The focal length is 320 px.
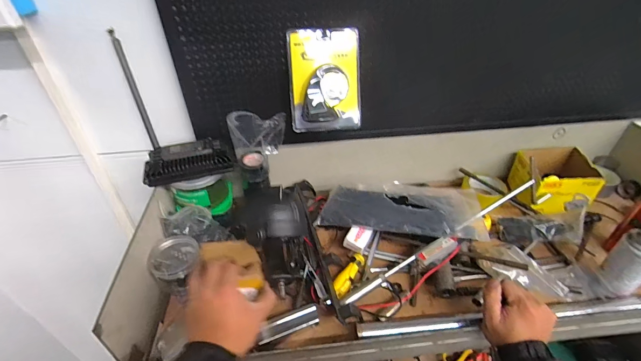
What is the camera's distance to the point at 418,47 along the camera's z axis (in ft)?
2.73

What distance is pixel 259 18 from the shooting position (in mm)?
574

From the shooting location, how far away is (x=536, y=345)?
0.45 m

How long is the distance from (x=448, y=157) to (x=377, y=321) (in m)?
0.47

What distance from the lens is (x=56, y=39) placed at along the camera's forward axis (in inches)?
22.53

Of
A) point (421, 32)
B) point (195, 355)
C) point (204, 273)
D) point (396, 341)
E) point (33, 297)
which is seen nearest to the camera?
point (195, 355)

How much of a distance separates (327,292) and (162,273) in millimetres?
289

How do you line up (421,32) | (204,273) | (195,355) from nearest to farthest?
(195,355) → (204,273) → (421,32)

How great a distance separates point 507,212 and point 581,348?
432 millimetres

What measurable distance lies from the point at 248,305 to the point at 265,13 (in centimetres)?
48.8

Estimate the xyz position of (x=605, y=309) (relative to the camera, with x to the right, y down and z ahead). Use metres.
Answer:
(0.487, 0.220, 0.544)

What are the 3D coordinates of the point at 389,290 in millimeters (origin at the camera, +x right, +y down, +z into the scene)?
(133, 210, 611)

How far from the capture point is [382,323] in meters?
0.55

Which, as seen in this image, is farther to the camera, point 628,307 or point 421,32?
point 421,32

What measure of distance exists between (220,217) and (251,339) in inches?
13.90

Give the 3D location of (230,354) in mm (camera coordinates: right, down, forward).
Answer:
(-108, 210, 384)

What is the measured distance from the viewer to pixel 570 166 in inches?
30.39

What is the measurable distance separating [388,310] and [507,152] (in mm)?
517

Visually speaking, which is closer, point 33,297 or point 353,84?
point 353,84

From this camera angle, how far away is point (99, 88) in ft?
2.14

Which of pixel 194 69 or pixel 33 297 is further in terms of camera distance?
pixel 33 297

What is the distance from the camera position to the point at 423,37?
81.4 centimetres

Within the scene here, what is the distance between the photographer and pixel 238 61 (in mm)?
610
